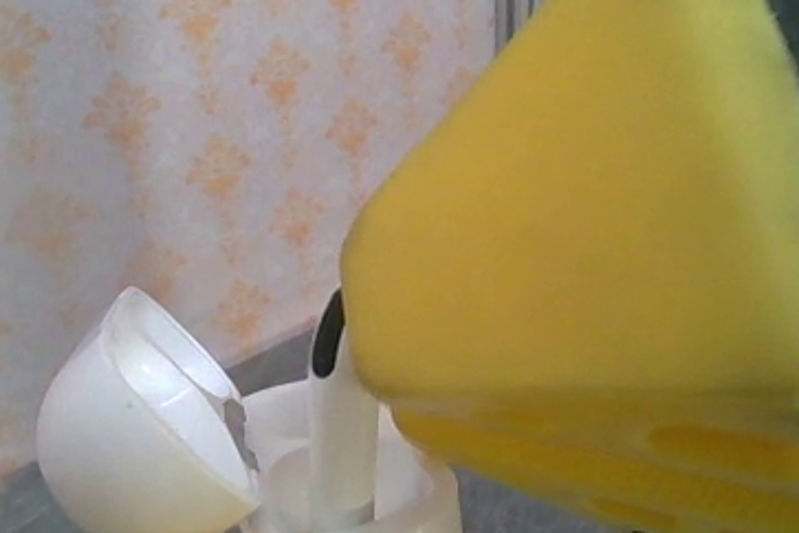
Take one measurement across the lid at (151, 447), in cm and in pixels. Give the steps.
Actual size ≈ 2.0 cm
Opposite edges: (66, 362), (231, 527)
Size in pixels = √((231 − 66)² + (527 − 362)²) = 233 px
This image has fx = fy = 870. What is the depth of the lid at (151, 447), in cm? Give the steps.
Distance from the camera = focal length × actual size ÷ size in pixels = 870 × 2.0 ÷ 233 = 7.5 cm
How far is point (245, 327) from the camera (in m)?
0.743
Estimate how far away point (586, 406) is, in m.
0.054
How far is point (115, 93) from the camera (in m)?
0.608
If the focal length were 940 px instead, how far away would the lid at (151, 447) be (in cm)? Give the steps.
Distance from the camera = focal length × actual size ÷ size in pixels = 940 × 2.0 ÷ 233 = 8.1 cm
